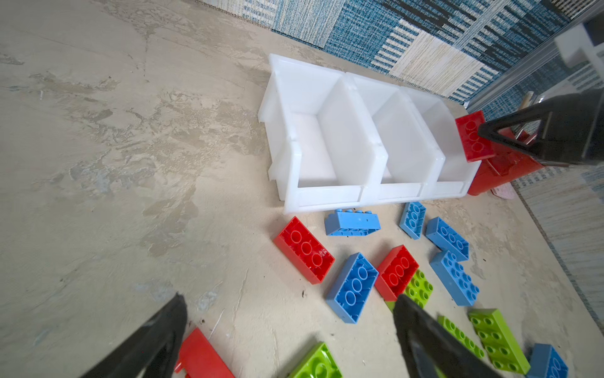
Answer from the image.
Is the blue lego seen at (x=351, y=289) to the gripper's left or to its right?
right
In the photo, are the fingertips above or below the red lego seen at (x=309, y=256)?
below
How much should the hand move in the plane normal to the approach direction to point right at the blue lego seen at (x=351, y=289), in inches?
2.7 in to the right; 4.5 in down
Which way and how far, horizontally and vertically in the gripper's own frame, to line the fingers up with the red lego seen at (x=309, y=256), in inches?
0.9 in to the right; 3.3 in down
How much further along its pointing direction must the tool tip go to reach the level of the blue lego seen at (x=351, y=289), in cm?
9.6 cm
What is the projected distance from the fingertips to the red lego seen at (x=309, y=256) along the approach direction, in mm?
112 mm
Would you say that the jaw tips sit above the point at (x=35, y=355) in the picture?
yes
